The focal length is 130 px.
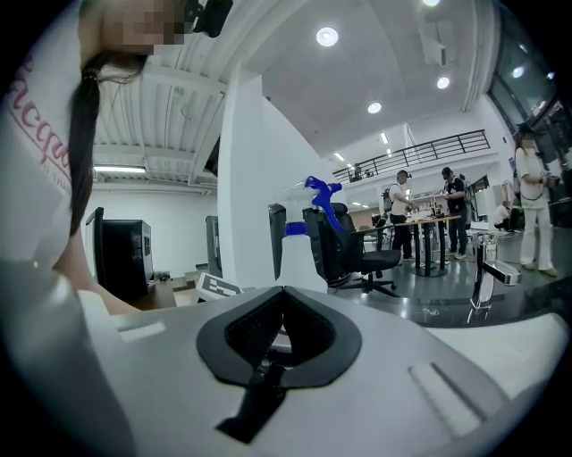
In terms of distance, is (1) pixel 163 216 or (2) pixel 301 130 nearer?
(1) pixel 163 216

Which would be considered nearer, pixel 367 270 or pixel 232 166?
pixel 232 166

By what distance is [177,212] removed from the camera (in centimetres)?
309.9

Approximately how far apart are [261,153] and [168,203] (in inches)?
148.60

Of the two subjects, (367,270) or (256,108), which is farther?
(367,270)

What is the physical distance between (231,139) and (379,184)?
543.6 cm

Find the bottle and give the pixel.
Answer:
(292, 253)

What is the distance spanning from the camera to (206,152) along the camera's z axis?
1921 millimetres

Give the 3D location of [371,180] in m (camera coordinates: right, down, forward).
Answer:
(3.224, -1.739, 4.528)

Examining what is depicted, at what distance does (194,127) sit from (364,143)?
7069mm

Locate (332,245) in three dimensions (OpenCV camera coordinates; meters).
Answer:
(0.562, 0.242, 1.592)

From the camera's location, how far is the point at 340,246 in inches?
50.75

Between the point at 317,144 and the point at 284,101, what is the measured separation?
2.753 m

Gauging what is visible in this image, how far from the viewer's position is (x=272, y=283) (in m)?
0.723

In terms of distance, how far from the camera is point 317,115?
14.480 ft

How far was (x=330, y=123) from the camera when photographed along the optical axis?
4814mm

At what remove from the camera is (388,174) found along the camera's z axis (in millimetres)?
3997

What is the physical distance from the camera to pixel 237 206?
2.070 feet
